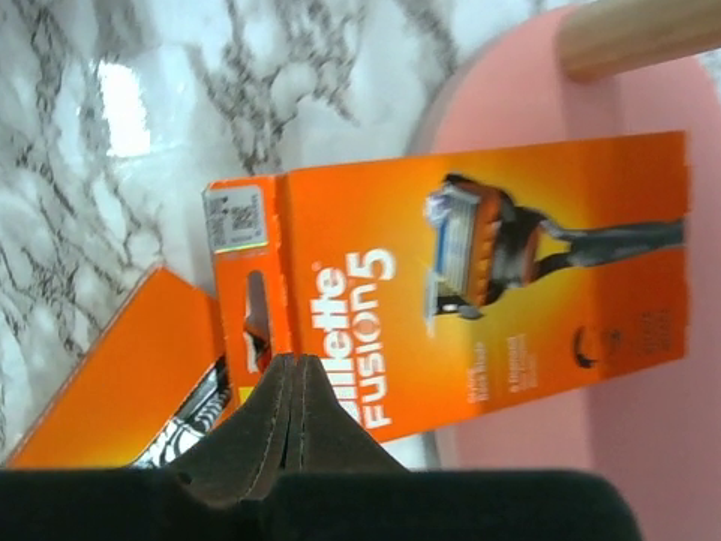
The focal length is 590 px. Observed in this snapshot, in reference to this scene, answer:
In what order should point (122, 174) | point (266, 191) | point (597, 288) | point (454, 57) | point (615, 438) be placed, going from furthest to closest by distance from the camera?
1. point (615, 438)
2. point (454, 57)
3. point (597, 288)
4. point (122, 174)
5. point (266, 191)

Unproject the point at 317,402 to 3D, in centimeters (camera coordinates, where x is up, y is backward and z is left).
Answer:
(-2.4, -10.7, 0.8)

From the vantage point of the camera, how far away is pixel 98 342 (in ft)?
0.659

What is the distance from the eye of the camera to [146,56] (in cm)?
21.5

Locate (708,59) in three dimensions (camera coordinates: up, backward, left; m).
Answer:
(0.111, -0.324, -0.183)

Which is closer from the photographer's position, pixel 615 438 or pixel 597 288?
pixel 597 288

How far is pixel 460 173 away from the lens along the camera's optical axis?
8.33 inches

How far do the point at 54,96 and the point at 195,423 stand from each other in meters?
0.129

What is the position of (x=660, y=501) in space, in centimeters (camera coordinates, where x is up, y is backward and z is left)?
(-12.0, -30.9, -15.5)

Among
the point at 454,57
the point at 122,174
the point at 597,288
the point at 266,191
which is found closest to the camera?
the point at 266,191

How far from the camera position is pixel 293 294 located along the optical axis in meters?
0.194

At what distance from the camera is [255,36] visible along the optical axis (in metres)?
0.230

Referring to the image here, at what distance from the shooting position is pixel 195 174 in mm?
227

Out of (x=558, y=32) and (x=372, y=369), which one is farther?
(x=558, y=32)

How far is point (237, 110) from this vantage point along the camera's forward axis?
0.231m

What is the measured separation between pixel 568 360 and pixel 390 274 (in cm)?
8.7

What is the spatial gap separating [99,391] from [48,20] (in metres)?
0.132

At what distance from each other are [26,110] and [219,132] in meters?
0.069

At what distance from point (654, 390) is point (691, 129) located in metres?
0.126

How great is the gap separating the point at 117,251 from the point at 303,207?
80 millimetres

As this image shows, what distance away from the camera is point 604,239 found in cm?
24.0

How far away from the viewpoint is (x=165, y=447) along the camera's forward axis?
8.27 inches
